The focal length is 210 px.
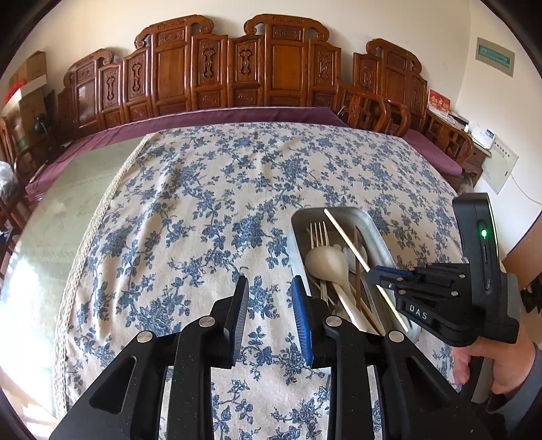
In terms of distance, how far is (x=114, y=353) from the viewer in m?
0.170

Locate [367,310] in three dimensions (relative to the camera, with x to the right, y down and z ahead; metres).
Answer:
(0.119, 0.098, 0.222)

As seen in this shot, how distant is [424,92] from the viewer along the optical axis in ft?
3.382

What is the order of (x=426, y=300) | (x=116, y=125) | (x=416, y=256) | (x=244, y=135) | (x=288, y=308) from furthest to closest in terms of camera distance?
1. (x=116, y=125)
2. (x=244, y=135)
3. (x=416, y=256)
4. (x=288, y=308)
5. (x=426, y=300)

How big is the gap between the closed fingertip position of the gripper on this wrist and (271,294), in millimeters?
129

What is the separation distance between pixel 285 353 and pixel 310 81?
135.8 centimetres

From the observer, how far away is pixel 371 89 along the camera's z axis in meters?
1.061

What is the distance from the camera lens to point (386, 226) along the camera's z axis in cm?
34.2

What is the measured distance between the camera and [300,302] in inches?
3.91

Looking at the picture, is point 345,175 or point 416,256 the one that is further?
point 345,175

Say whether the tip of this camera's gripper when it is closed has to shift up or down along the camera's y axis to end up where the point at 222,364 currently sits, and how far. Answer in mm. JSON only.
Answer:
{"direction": "down", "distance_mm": 18}

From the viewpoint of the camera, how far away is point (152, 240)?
29.1 centimetres

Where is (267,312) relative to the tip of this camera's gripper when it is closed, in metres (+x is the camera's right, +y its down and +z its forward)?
(-0.004, 0.063, 0.105)

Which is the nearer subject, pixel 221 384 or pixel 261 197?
pixel 221 384

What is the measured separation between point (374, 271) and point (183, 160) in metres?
0.453

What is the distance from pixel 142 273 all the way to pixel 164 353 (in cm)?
23.5

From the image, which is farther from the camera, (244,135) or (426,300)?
(244,135)

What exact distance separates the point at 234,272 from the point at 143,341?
20.4 centimetres

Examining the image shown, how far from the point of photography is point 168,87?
0.934 m

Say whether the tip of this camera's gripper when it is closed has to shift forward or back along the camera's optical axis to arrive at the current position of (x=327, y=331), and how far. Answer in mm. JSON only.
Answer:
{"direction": "back", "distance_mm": 54}

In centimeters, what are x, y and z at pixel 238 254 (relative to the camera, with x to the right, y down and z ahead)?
(-4.4, 3.3, 28.8)

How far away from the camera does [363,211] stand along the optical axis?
283mm

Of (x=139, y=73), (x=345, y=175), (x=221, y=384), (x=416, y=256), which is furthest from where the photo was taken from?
(x=139, y=73)

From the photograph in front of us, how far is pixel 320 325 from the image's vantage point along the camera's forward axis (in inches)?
3.25

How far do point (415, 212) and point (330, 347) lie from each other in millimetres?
435

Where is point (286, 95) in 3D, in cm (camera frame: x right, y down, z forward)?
(9.8, -81.9, 107.7)

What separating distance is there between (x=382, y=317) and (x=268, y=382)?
0.549 feet
